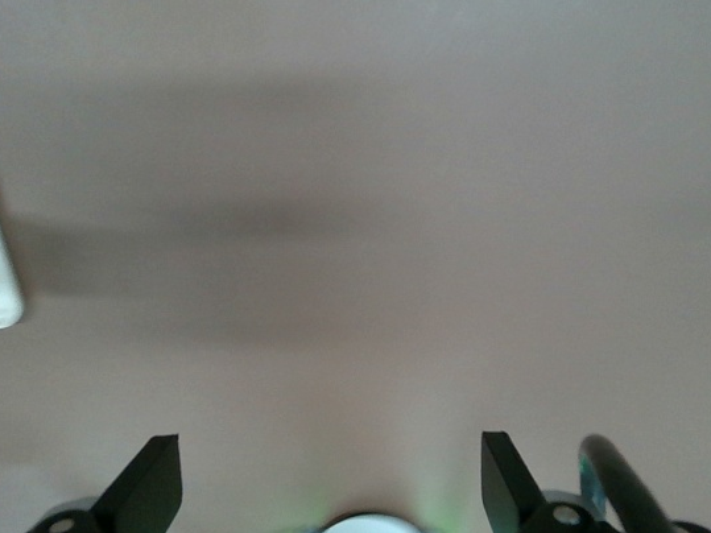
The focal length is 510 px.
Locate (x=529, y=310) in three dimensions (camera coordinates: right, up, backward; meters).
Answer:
(0.187, -0.047, -0.545)

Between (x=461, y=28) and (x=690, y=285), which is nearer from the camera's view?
(x=461, y=28)

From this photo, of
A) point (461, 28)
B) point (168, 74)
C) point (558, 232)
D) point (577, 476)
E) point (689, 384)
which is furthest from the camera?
point (577, 476)

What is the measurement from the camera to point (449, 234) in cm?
51.1

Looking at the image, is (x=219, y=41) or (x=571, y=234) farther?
(x=571, y=234)

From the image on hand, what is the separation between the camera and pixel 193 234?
523 mm

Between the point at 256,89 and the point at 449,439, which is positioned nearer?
the point at 256,89

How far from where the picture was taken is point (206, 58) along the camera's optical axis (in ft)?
1.469

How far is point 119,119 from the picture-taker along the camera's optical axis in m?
0.474

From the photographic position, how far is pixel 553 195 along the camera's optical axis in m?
0.488

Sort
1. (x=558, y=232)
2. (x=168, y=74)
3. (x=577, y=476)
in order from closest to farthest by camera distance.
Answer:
(x=168, y=74) < (x=558, y=232) < (x=577, y=476)

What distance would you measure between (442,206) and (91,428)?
0.512 meters

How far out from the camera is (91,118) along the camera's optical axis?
47.5 centimetres

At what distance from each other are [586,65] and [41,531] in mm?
482

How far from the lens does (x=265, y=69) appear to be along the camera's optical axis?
0.450m

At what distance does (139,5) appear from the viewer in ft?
1.415

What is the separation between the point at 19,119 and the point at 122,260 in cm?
16.2

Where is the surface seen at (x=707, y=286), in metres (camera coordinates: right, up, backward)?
(0.368, -0.021, -0.522)

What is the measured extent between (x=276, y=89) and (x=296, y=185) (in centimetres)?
9.1

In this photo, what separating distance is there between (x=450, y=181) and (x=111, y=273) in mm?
367

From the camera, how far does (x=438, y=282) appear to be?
21.04 inches

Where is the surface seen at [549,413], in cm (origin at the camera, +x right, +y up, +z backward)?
(23.1, -17.5, -60.4)

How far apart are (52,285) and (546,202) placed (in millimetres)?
525
